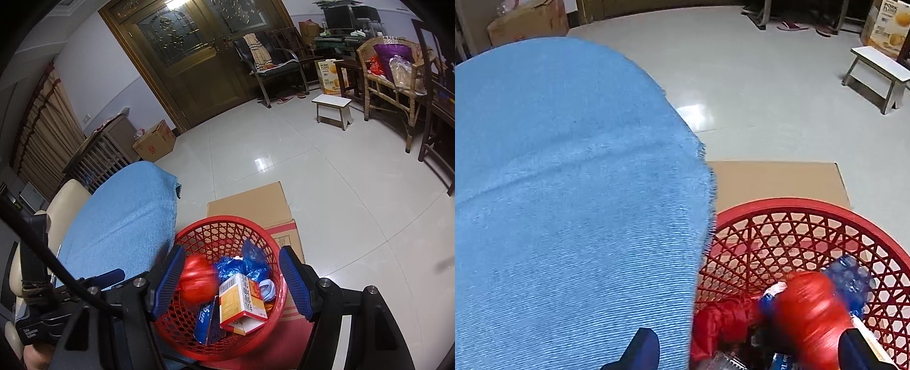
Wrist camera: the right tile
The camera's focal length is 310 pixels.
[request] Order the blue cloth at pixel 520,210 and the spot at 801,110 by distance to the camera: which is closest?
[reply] the blue cloth at pixel 520,210
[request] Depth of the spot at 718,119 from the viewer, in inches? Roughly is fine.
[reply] 48 inches from the camera.
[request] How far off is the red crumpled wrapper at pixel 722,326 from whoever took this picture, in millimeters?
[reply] Its depth is about 250 millimeters.
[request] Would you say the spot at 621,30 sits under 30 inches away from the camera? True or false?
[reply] False.
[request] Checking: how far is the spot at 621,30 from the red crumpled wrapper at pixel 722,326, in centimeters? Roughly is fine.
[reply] That's roughly 219 centimeters.
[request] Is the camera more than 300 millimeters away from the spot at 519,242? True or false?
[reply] False.
